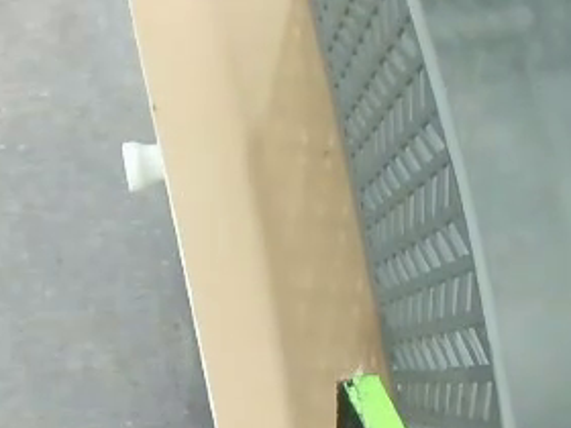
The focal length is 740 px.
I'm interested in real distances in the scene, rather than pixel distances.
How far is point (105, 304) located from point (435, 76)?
3.316ft

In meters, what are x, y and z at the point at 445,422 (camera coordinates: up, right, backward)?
(-0.078, 0.062, -0.268)

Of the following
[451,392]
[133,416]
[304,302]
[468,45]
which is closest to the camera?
[451,392]

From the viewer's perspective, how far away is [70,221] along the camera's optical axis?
3.876ft

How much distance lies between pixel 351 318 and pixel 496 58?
15.8 centimetres

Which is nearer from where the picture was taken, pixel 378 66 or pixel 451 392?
pixel 451 392

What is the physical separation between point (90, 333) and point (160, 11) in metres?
0.883

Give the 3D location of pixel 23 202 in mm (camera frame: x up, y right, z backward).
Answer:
(18, -435, -1173)

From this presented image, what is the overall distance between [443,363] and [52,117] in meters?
1.076

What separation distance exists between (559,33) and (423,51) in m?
0.199

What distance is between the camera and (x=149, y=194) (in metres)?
1.215

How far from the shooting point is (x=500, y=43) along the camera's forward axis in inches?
14.93

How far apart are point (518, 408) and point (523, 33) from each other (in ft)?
0.641

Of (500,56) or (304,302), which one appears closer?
(304,302)

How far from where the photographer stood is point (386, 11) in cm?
26.2

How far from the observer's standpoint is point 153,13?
13.96 inches

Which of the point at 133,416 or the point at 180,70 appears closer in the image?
the point at 180,70

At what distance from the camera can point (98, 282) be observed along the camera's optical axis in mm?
1169

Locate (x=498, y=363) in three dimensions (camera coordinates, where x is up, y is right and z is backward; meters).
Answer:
(-0.045, 0.065, -0.214)

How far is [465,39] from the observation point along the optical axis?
0.376m

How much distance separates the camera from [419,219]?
0.268 metres

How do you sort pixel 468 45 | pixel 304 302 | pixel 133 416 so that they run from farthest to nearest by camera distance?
1. pixel 133 416
2. pixel 468 45
3. pixel 304 302

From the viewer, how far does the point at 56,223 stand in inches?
46.29
